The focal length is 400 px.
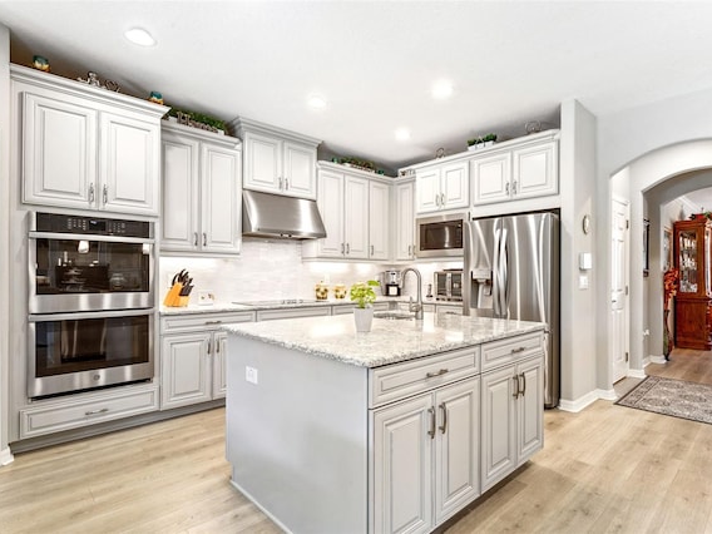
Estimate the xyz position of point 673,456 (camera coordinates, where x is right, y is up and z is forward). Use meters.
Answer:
(2.20, -1.31, 2.63)

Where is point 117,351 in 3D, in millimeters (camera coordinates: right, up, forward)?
(-1869, -665, 3199)

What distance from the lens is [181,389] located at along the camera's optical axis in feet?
11.5

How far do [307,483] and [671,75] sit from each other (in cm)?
394

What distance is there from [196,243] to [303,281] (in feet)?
4.96

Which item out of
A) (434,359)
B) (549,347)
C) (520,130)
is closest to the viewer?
(434,359)

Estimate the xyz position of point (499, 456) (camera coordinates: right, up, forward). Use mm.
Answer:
(815, -1074, 2203)

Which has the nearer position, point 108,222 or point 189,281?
point 108,222

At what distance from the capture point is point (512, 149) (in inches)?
157

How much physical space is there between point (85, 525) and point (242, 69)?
3.09 meters

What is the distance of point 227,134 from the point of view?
430 cm

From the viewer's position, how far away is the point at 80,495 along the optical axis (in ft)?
7.61

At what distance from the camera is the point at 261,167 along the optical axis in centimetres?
433

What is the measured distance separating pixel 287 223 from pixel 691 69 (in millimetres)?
3798

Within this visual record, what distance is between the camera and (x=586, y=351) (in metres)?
3.77

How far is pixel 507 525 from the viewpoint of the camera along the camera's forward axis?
1.94 metres

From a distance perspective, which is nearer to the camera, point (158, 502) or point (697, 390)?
point (158, 502)

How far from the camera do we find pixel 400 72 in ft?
10.2

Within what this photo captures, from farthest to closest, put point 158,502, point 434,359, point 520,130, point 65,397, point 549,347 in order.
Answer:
1. point 520,130
2. point 549,347
3. point 65,397
4. point 158,502
5. point 434,359

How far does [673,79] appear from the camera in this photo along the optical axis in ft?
10.2

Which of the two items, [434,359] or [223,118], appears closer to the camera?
[434,359]

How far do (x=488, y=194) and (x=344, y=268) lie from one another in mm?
2188

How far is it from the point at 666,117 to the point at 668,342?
3.71 meters
